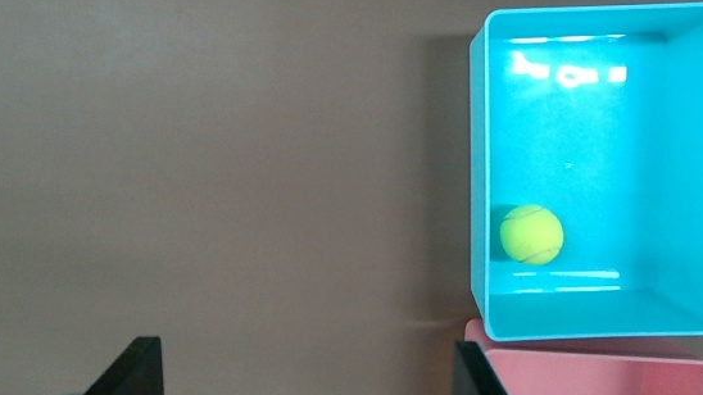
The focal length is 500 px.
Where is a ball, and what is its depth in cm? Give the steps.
Pixel: (530, 235)
Edges: (499, 235), (563, 235)
Size in pixels = 563 − 499 = 64 px
Physical size ≈ 6.6 cm
Depth = focal length × physical size / size in pixels = 500 × 6.6 / 64 = 51.6 cm
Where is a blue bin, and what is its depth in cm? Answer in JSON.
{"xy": [611, 144], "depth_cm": 56.0}
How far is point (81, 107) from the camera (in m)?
0.566
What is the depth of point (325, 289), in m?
0.584
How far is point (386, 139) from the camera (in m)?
0.565
